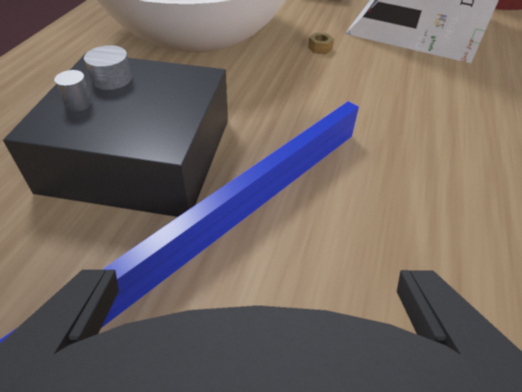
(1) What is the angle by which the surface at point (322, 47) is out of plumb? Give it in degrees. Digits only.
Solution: 1
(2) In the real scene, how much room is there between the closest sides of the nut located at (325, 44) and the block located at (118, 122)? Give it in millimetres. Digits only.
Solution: 123
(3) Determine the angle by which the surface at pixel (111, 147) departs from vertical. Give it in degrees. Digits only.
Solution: 90
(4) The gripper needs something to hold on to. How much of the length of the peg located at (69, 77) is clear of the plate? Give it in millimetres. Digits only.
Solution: 17
